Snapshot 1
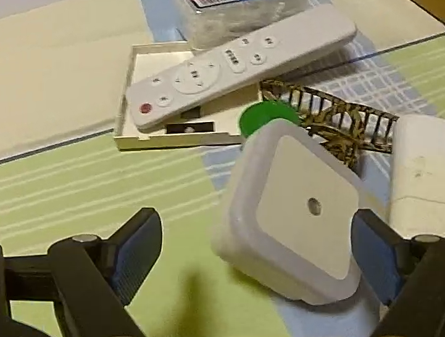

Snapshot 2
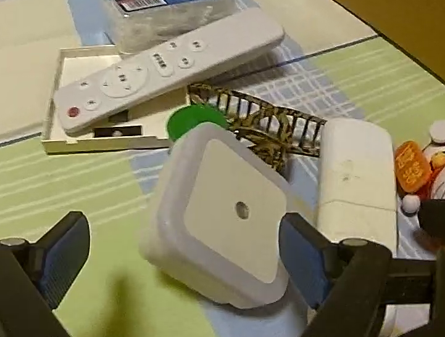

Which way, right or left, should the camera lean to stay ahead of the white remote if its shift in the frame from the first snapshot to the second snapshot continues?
left
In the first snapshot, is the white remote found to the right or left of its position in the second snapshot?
right
